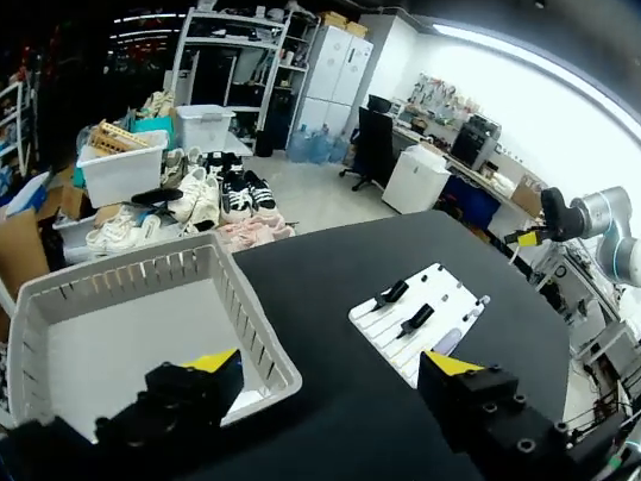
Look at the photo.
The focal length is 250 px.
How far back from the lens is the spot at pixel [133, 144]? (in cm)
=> Looks like 81.5 centimeters.
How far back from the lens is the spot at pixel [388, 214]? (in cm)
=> Looks like 251.3 centimeters.
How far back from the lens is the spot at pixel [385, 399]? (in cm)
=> Looks like 26.9 centimeters.
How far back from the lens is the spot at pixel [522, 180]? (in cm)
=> Looks like 180.3 centimeters.
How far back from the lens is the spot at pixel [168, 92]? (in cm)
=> Looks like 110.6 centimeters.
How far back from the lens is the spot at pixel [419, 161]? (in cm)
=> Looks like 220.9 centimeters.
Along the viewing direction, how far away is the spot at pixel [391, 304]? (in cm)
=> Looks like 40.2 centimeters.
